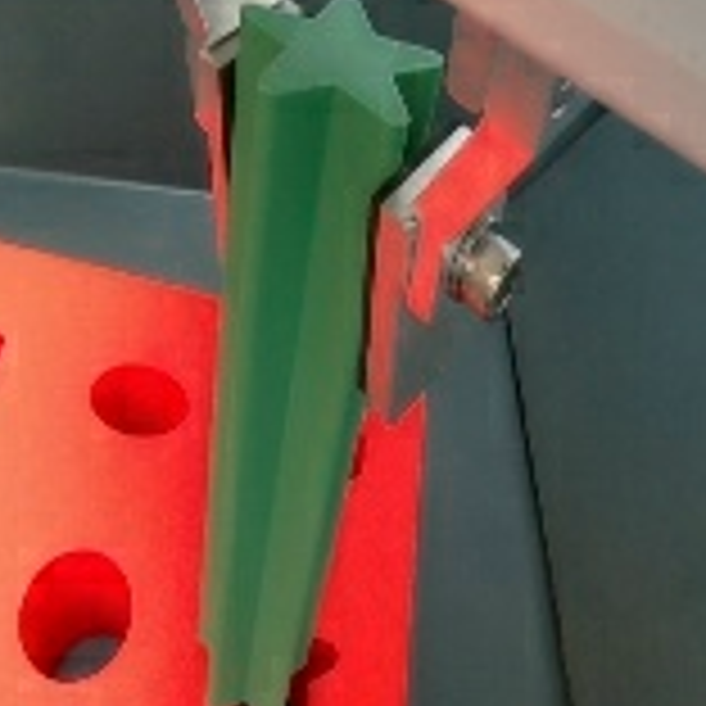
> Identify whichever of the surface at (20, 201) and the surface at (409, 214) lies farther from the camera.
The surface at (20, 201).
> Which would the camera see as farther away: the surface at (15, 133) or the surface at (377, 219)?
The surface at (15, 133).
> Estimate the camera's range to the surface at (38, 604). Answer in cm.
Approx. 22.5 cm.
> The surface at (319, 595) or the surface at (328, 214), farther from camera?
The surface at (319, 595).
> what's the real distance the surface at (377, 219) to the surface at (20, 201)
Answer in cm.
Approx. 32.5 cm.
